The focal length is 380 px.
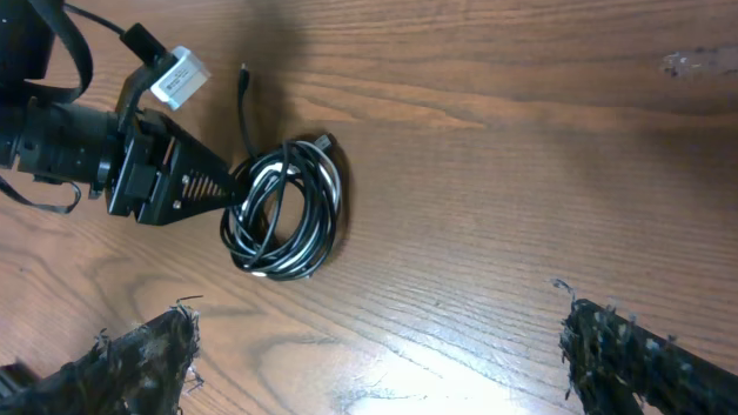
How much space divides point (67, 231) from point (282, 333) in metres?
0.415

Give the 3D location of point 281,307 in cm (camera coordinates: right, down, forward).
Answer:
(-7.8, 8.8, 33.7)

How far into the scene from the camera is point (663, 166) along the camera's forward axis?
8.65 inches

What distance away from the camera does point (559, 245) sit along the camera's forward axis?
0.240 metres

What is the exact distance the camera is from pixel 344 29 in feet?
1.125

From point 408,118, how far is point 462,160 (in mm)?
57

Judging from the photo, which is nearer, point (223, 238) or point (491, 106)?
point (491, 106)

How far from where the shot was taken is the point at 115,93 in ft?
1.702

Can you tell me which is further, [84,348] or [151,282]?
[84,348]

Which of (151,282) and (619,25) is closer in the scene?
(619,25)

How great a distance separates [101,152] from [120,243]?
24.8 cm

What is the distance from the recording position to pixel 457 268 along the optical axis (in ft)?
0.881

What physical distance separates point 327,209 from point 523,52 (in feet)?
0.601

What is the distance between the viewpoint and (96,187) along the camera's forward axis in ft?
0.915

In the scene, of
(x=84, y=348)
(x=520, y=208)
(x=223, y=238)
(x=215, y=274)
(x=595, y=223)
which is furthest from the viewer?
(x=84, y=348)

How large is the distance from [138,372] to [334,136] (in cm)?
27.4

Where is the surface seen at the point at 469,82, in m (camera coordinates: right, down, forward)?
(0.074, -0.092, 0.281)

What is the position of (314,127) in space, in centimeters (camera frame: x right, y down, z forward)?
(-5.0, -7.3, 34.5)

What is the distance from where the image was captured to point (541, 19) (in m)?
0.263

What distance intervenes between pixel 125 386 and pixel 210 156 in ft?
0.879

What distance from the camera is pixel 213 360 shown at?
37.0 centimetres

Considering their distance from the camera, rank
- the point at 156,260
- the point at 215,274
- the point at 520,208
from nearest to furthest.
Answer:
1. the point at 520,208
2. the point at 215,274
3. the point at 156,260

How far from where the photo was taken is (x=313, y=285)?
32.5 centimetres
